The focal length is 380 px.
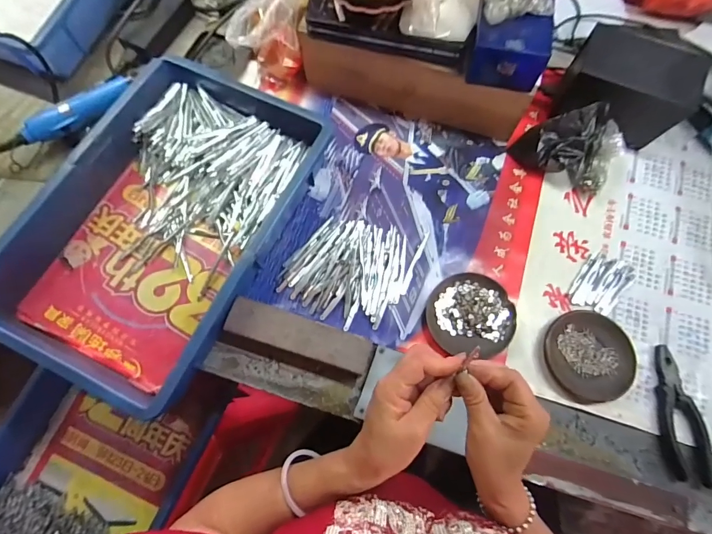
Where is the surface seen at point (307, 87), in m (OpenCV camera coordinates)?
(-0.079, -0.294, 0.649)

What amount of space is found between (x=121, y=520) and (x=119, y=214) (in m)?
0.47

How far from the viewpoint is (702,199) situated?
1.889 ft

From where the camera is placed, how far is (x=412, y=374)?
0.33 m

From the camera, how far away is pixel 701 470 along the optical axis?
43.6 centimetres

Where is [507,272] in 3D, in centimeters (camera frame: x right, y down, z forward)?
(21.6, 0.8, 54.0)

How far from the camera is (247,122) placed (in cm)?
57.9

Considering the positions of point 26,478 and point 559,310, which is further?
point 26,478

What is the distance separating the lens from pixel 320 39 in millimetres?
564

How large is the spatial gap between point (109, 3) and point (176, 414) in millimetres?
690

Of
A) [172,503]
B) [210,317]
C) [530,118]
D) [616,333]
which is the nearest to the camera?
[210,317]

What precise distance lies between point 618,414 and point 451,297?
0.828ft

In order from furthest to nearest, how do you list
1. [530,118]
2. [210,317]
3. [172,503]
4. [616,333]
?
[530,118] > [172,503] > [616,333] > [210,317]

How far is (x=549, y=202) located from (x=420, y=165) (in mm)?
203

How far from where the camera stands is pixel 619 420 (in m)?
0.46

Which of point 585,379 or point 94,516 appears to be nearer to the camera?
point 585,379

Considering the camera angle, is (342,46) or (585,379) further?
(342,46)

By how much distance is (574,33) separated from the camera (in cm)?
66.8

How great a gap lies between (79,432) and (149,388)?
28.5 centimetres

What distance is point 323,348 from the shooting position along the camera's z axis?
1.563 feet

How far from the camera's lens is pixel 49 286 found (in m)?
0.53

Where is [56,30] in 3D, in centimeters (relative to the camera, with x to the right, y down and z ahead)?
(-44.8, -35.3, 60.2)

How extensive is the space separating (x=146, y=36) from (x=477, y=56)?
1.728ft
